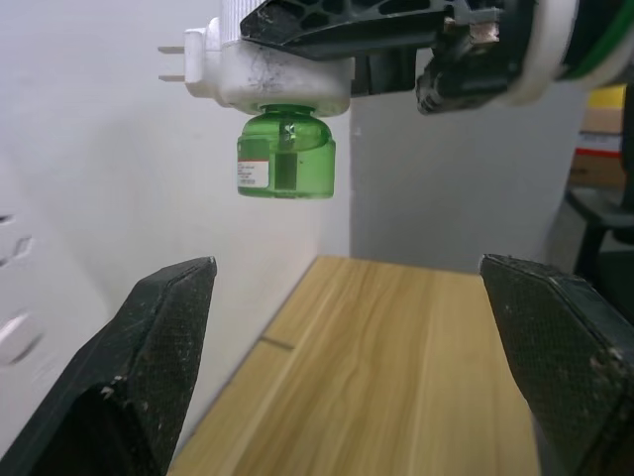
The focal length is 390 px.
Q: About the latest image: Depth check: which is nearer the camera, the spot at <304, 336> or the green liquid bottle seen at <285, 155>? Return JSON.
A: {"estimate": "green liquid bottle seen at <285, 155>"}
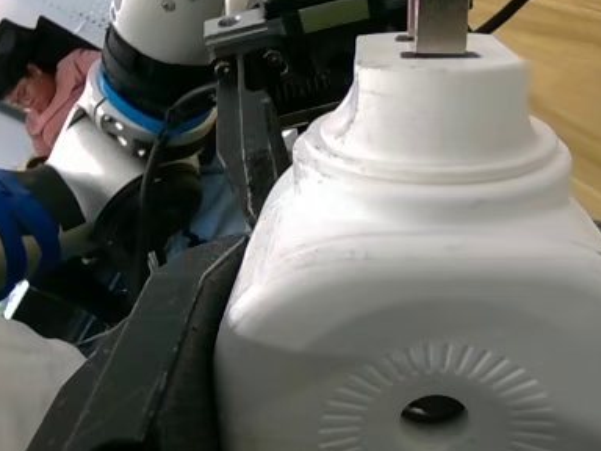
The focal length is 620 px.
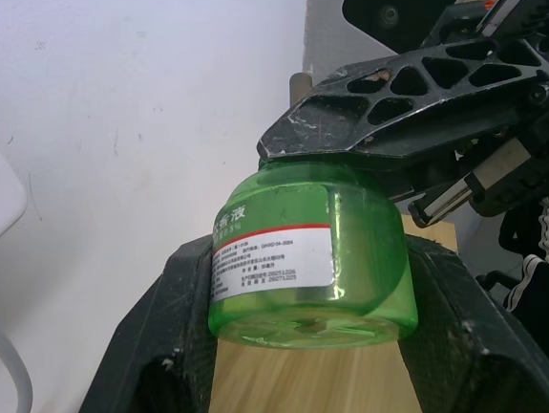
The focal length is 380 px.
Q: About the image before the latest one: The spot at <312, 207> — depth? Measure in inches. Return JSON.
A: {"estimate_in": 3.0}
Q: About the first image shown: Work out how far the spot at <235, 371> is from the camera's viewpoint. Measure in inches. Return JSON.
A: {"estimate_in": 16.5}
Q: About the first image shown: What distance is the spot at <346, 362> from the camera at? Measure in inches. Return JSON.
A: {"estimate_in": 16.9}
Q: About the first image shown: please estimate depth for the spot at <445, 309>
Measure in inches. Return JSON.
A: {"estimate_in": 19.8}
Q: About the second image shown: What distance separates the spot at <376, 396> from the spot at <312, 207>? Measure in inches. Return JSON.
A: {"estimate_in": 0.9}
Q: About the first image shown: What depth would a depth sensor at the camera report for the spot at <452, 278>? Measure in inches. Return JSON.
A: {"estimate_in": 22.2}
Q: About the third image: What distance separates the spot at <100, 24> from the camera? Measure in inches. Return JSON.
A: {"estimate_in": 10.0}
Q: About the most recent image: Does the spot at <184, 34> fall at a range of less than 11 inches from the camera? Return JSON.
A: {"estimate": false}
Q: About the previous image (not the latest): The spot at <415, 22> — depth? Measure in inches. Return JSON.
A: {"estimate_in": 3.0}
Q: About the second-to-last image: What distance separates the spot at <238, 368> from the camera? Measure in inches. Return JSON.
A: {"estimate_in": 2.9}
